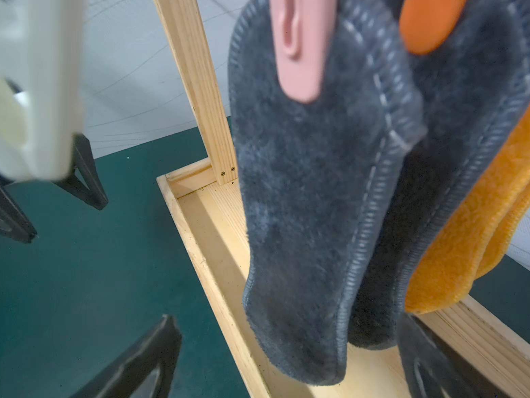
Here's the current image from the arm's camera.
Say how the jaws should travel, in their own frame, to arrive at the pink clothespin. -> 0.003 m to the right, 0.094 m up, 0.006 m forward
